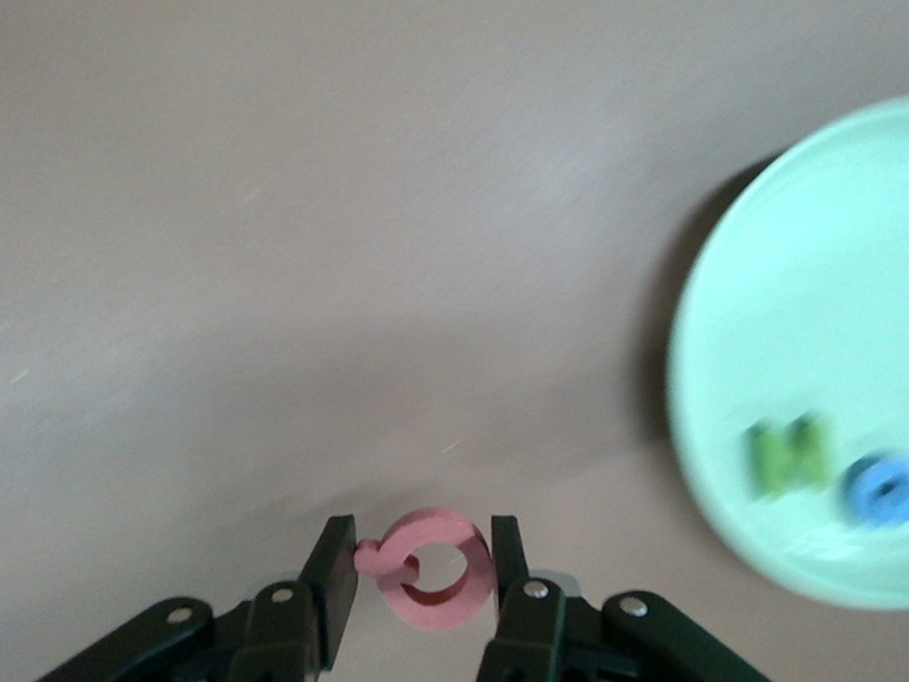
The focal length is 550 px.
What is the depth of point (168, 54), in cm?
20.9
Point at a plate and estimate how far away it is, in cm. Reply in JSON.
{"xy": [797, 326], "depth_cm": 23.0}
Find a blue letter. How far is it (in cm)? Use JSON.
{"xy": [884, 489], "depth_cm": 23.8}
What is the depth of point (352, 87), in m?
0.214
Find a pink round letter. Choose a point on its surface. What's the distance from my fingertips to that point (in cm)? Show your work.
Where the fingertips would meet: pixel (421, 543), depth ≈ 16.4 cm
Pink round letter: pixel (431, 613), depth ≈ 15.3 cm
Ahead = object depth − fingertip depth = 15.3 − 16.4 = -1.1 cm
Right of the fingertips ≈ 0.3 cm
Down from the fingertips ≈ 1.6 cm
Distance = √(ahead² + right² + down²) = √((-1.1)² + 0.3² + 1.6²) = 2.0 cm
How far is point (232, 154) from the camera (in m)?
0.214
